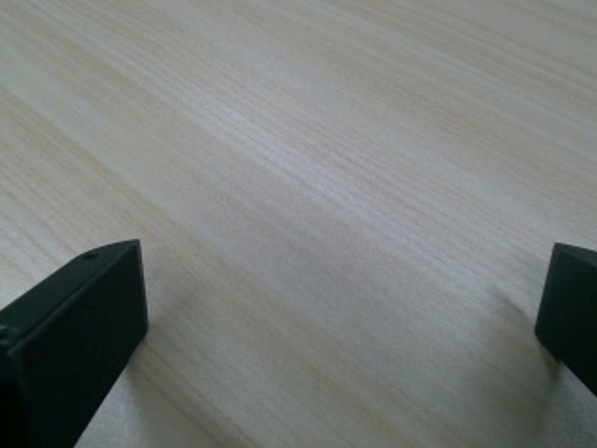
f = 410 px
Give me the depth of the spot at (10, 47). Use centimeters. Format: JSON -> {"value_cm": 14}
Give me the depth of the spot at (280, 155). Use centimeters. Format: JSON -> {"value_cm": 12}
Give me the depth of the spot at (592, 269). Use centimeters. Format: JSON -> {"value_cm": 7}
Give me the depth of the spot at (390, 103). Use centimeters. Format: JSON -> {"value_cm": 13}
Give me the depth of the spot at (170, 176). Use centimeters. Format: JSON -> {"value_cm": 12}
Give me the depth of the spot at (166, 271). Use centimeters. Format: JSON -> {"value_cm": 11}
